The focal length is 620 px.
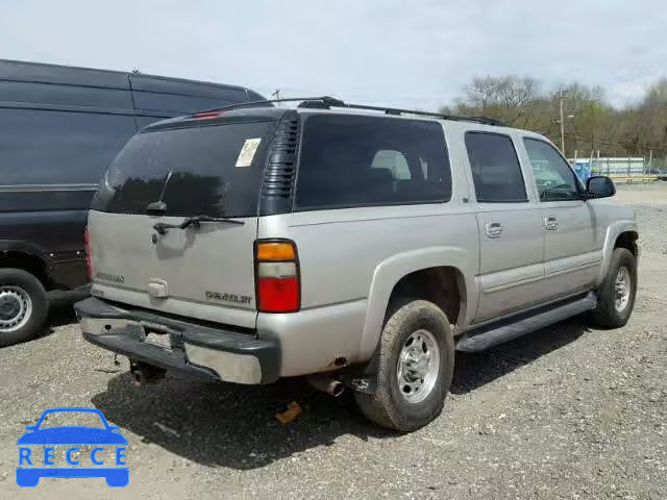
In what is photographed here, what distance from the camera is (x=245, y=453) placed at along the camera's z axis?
3674 mm

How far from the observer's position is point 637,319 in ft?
22.1

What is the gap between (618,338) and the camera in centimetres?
602

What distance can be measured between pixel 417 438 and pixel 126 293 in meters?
2.00

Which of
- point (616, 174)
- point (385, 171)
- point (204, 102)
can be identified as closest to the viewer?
point (385, 171)

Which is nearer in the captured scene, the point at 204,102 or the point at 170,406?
the point at 170,406

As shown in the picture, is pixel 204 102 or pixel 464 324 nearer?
pixel 464 324

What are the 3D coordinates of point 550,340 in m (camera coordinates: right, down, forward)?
(2.09, 0.87, 6.00)

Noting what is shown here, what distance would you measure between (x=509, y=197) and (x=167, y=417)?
9.61 ft

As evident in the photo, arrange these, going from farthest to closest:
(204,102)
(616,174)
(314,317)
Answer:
(616,174), (204,102), (314,317)

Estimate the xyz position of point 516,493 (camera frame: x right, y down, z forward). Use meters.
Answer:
(0.94, 1.25, 3.20)

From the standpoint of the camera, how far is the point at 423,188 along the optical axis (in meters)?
4.00

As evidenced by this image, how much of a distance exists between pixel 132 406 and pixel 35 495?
1.16 metres

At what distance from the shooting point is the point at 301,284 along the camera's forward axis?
10.2ft

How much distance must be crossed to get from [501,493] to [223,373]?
155 cm

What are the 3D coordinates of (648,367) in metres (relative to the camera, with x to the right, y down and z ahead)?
(2.57, 0.96, 5.08)

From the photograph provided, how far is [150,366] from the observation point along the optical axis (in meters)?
3.89

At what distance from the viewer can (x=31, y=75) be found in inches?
239

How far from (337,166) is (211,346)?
1.20m

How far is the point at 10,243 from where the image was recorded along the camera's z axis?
18.8 feet

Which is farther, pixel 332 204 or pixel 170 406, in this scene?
pixel 170 406

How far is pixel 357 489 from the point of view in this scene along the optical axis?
3252 mm

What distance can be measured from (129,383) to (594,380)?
3582 mm
